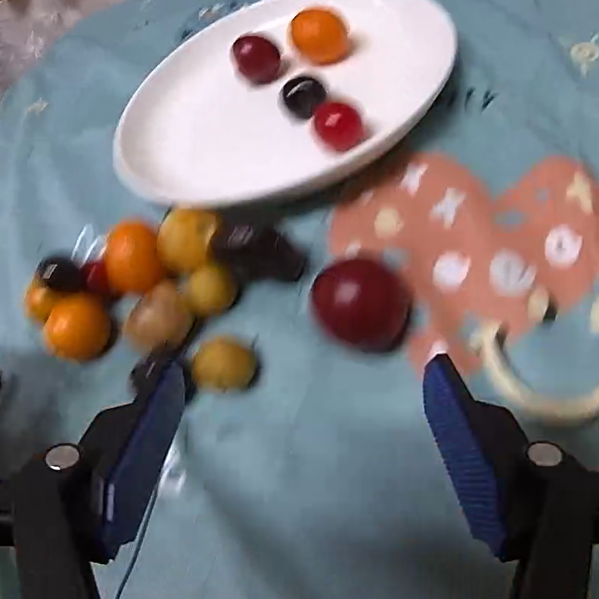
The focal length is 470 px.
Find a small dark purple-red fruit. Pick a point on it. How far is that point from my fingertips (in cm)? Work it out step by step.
Where the fingertips would meet: pixel (310, 375), depth ≈ 12.9 cm
Small dark purple-red fruit: pixel (360, 299), depth ≈ 18.6 cm
Forward = object depth - fingertip depth = 18.6 - 12.9 = 5.7 cm
Right of the fingertips ≈ 2.0 cm
Down from the fingertips ≈ -1.5 cm
Straight-line distance = √(forward² + right² + down²) = √(5.7² + 2.0² + (-1.5)²) = 6.2 cm
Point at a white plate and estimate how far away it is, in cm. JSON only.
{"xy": [200, 135], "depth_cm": 34.0}
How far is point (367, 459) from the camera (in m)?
0.175
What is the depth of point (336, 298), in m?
0.190
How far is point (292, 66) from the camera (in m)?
0.356
